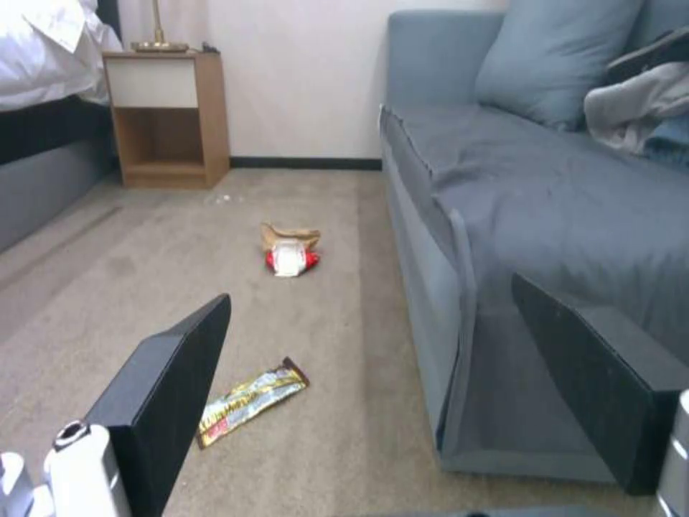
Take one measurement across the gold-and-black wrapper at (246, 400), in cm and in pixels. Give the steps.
Actual size ≈ 6.7 cm
Opposite edges: (237, 385), (256, 415)
Size in the image = √((256 − 237)² + (415 − 385)²) = 36 px
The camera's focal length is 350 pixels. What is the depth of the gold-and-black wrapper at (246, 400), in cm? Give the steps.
Distance from the camera = focal length × actual size ÷ size in the image = 350 × 6.7 ÷ 36 = 65.1 cm
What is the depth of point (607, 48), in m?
0.948
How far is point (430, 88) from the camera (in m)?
1.601
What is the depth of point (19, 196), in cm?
116.2
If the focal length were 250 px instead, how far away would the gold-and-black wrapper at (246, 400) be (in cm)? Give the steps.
Distance from the camera = focal length × actual size ÷ size in the image = 250 × 6.7 ÷ 36 = 46.5 cm
